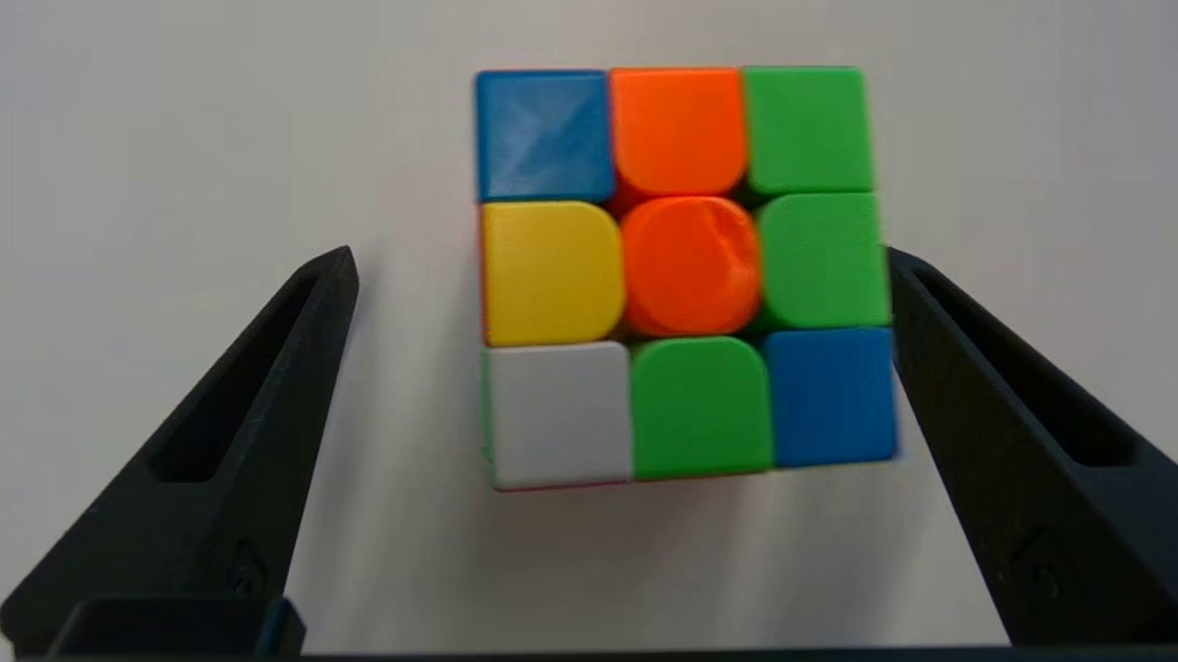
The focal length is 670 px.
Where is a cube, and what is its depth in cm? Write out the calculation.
Location: (556, 386)
Opposite edges: (486, 419), (629, 412)
Size in pixels = √((629 − 486)² + (419 − 412)²) = 143 px
Actual size ≈ 1.8 cm
Distance from the camera = focal length × actual size ÷ size in pixels = 670 × 1.8 ÷ 143 = 8.4 cm
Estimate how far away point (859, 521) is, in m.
0.149
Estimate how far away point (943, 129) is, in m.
0.160
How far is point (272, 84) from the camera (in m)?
0.148
